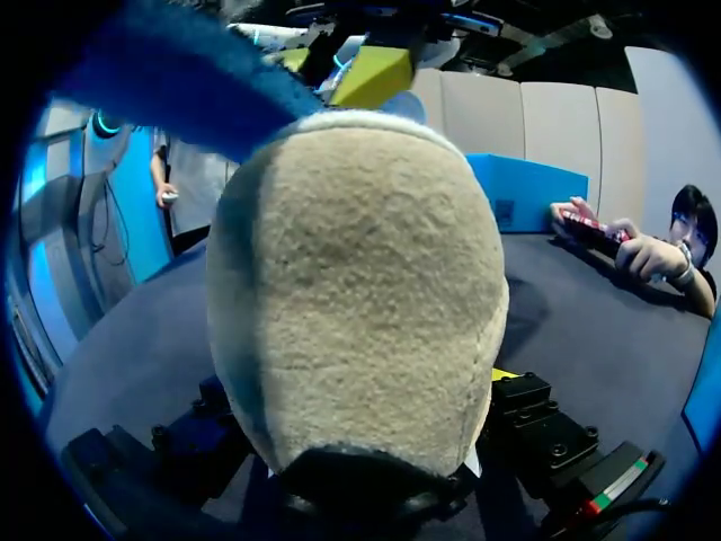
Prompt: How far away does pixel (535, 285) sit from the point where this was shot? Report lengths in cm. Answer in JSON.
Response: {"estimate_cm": 21.4}

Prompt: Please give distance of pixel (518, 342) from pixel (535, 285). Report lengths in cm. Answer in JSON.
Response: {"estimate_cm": 10.4}

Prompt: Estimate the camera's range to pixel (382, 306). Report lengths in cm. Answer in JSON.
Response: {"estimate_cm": 4.4}

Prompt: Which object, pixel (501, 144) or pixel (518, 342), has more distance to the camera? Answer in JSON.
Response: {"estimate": "pixel (501, 144)"}

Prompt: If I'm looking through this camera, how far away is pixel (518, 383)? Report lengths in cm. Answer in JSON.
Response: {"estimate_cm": 6.7}

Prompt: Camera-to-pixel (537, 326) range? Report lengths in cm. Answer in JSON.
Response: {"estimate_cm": 15.8}

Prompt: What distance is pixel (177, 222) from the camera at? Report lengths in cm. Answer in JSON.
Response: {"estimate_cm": 64.7}

